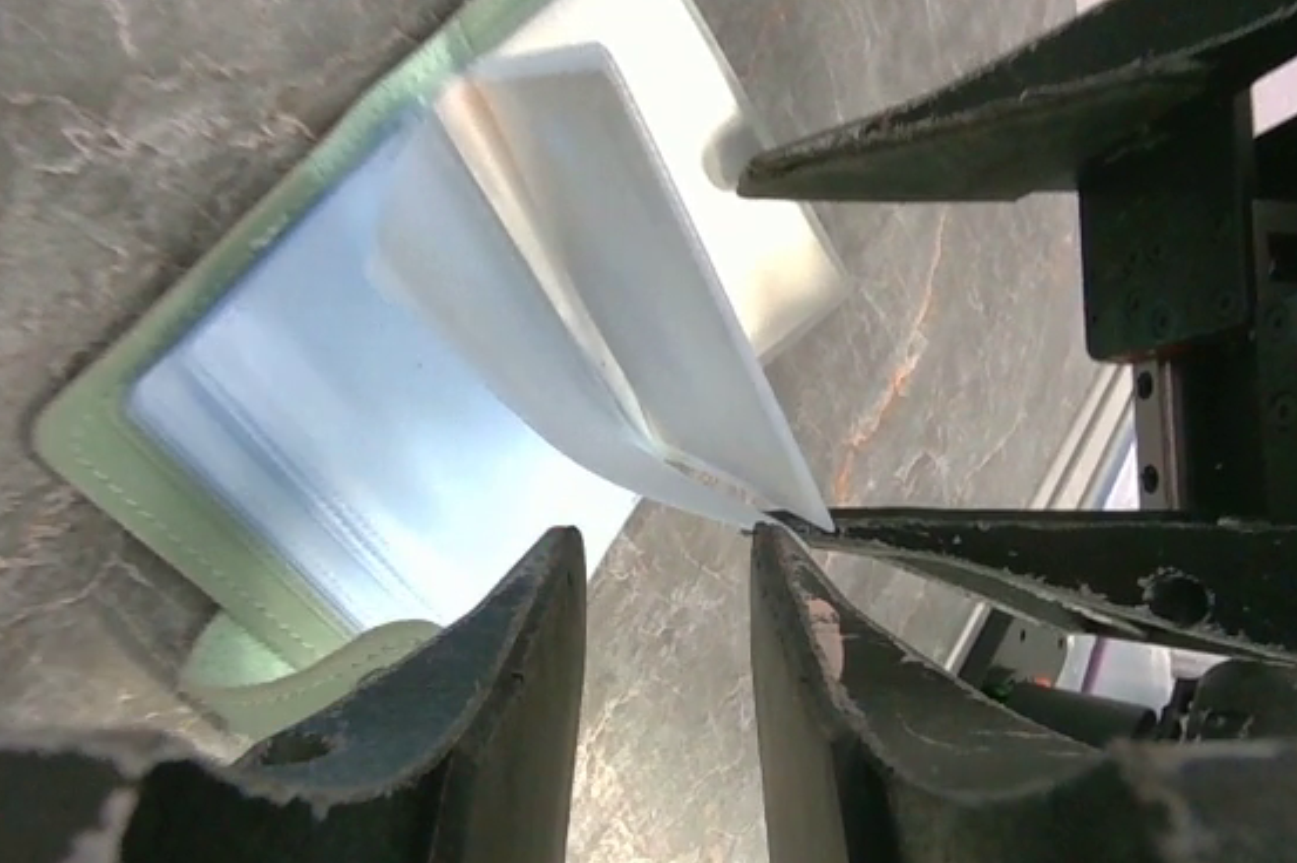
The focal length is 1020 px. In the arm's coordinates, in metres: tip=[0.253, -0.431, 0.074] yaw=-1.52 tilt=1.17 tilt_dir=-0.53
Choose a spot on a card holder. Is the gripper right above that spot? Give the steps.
Card holder: at (301, 444)
Spot straight below the gripper: (429, 526)
Gap right in the picture ≈ -0.025 m
Gap up in the picture ≈ 0.015 m
Picture right, in the arm's axes = (cos(yaw), sin(yaw)) = (cos(-1.52), sin(-1.52)) = (0.051, -0.999)
Picture up, in the arm's axes = (-sin(yaw), cos(yaw)) = (0.999, 0.051)
Move = gap right × picture right + gap up × picture up = -0.025 × (0.051, -0.999) + 0.015 × (0.999, 0.051) = (0.014, 0.026) m
New position = tip + move = (0.253, -0.431) + (0.014, 0.026) = (0.267, -0.405) m
Distance to move = √(0.014² + 0.026²) = 0.030 m
Lined up (within 0.02 m)? 0.030 ≥ 0.02, so no
